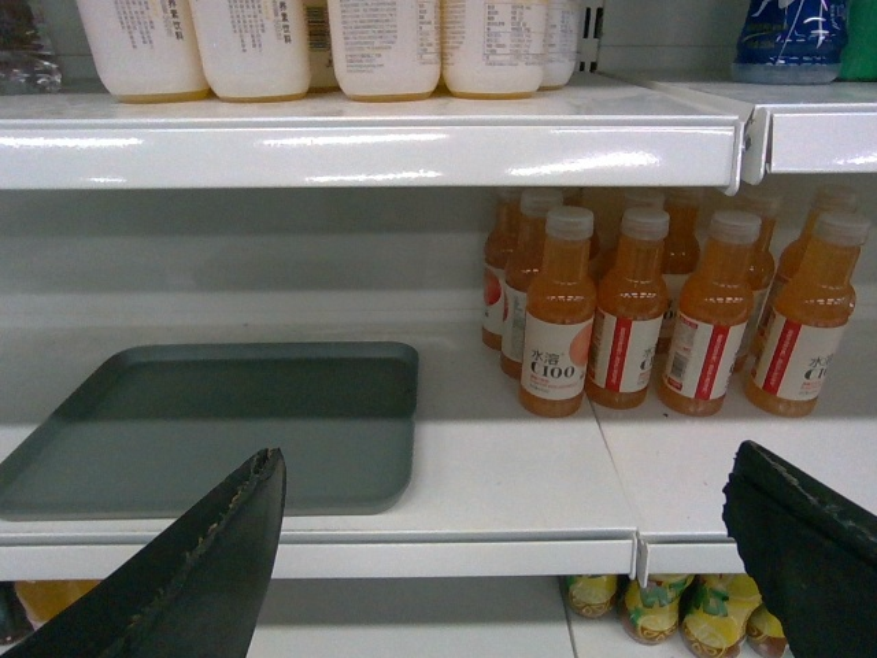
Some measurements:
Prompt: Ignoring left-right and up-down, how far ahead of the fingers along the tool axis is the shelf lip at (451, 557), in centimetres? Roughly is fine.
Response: ~19cm

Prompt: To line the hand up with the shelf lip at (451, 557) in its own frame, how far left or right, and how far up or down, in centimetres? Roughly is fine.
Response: left: 1cm and down: 28cm

